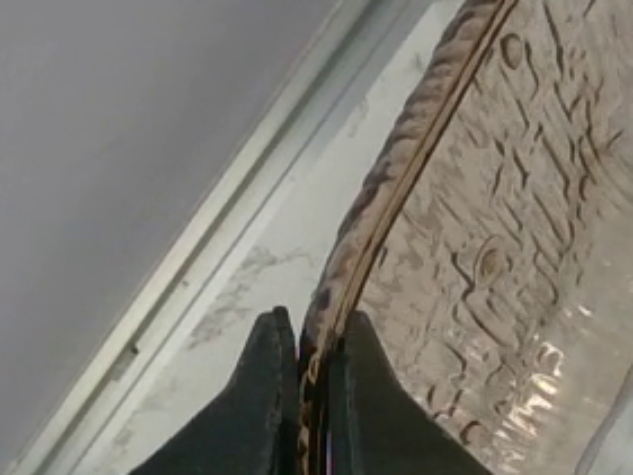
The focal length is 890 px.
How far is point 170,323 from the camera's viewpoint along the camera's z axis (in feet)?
1.307

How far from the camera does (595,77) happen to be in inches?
7.22

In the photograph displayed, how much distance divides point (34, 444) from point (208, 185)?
0.479 ft

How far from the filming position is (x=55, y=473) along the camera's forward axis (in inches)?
16.35

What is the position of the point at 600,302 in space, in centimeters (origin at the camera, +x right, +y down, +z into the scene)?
(6.9, 1.6, 21.5)

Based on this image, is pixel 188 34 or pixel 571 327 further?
pixel 188 34

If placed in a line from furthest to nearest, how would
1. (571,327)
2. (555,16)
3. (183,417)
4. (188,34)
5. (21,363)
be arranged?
(21,363) > (183,417) > (188,34) > (571,327) > (555,16)

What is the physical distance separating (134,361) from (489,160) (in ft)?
0.928

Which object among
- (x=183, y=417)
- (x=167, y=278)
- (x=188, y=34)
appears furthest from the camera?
(x=167, y=278)

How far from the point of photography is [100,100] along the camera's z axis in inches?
12.26

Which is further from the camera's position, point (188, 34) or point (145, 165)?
point (145, 165)

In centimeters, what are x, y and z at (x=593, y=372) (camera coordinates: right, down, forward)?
(6.9, 3.3, 21.8)

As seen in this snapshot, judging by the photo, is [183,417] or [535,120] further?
[183,417]

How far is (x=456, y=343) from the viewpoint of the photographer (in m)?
0.178

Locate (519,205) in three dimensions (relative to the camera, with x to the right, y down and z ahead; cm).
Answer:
(4.2, -0.7, 18.1)

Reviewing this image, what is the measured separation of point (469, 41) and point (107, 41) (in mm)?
182

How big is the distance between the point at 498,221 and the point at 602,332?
0.059 metres

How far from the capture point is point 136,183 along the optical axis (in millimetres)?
360

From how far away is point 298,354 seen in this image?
122 mm

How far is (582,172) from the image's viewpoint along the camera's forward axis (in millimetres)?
194

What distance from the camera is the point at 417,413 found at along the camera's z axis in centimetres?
10.0

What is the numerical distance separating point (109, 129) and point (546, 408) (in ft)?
0.636

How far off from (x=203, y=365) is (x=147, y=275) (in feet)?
0.253
